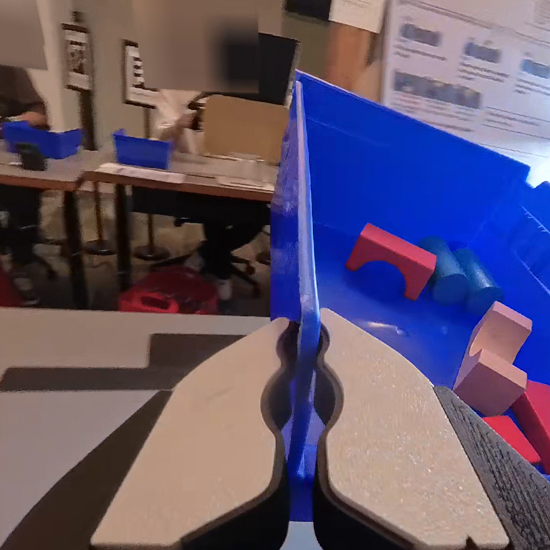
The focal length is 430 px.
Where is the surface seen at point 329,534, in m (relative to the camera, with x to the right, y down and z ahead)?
(0.009, 0.045, 0.066)

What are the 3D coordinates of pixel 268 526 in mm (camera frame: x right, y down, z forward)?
(-1, 43, 66)

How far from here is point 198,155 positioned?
6.932 ft

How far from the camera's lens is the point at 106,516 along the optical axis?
6.4 centimetres

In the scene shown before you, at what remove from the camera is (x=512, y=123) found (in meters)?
0.574

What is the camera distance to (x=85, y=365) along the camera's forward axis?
0.505 meters

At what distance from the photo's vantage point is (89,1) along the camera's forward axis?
5.230 meters

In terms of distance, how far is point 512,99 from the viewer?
57.2 centimetres

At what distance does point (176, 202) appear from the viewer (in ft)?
5.836

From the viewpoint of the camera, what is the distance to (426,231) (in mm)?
384

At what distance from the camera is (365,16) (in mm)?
1299
